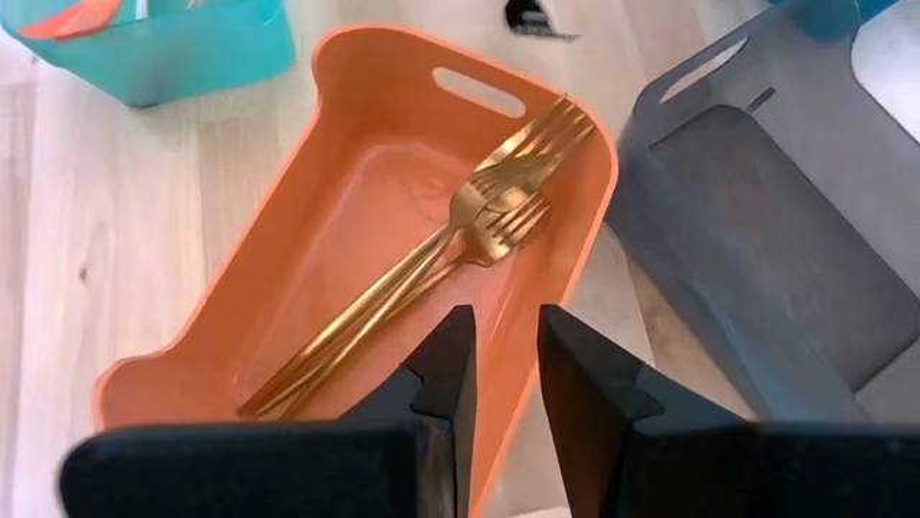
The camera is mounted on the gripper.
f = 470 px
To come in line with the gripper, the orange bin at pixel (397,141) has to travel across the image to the right.
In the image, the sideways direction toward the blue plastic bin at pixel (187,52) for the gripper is left.
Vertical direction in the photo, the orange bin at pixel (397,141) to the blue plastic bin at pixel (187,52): up.
